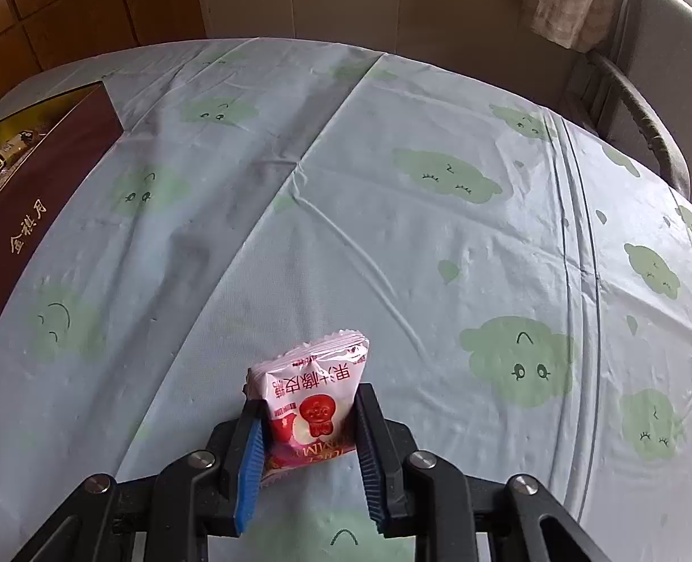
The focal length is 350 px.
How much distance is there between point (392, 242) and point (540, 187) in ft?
0.424

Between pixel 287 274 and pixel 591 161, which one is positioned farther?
pixel 591 161

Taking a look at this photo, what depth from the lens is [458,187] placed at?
0.201 meters

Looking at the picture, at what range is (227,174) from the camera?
0.197 metres

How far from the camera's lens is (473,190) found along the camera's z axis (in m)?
0.202

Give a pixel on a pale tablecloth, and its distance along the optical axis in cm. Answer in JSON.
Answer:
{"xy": [432, 246], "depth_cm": 17.5}

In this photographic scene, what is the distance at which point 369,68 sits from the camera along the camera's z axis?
0.292 metres

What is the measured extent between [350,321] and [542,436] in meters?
0.103

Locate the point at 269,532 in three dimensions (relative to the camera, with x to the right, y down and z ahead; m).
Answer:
(-0.025, 0.090, 0.099)

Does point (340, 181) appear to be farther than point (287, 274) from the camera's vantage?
Yes

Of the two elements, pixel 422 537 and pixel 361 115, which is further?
pixel 361 115

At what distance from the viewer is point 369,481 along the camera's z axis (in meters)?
0.082

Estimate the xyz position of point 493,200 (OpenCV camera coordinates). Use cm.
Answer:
(9.2, -5.0, 19.8)

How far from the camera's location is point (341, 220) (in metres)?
0.179

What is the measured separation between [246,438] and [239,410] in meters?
0.045

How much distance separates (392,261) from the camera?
16.8cm

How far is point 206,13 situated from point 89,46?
23.28 inches

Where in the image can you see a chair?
[658,93]

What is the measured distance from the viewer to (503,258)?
0.577ft
